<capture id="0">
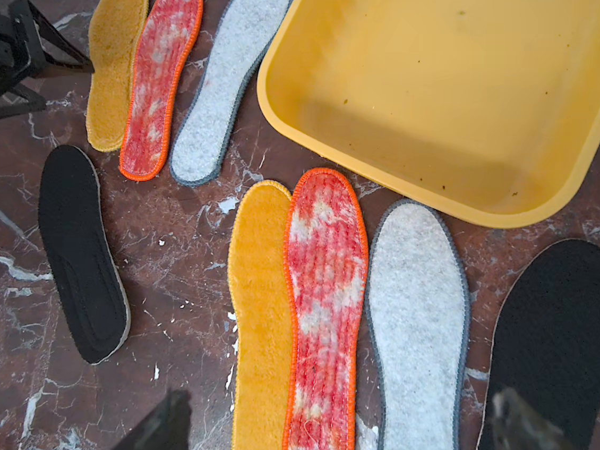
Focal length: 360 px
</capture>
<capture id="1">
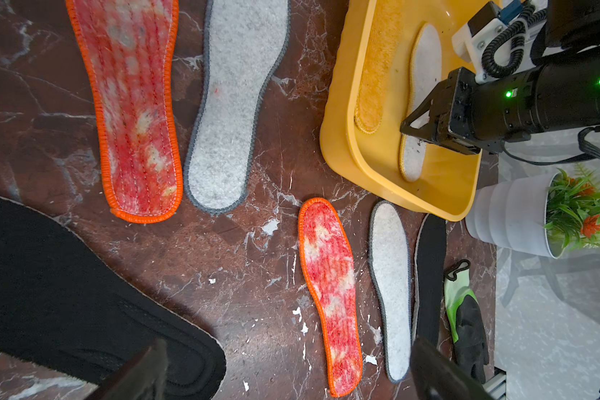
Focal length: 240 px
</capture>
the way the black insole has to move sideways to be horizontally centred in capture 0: right.
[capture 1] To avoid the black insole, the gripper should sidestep right.
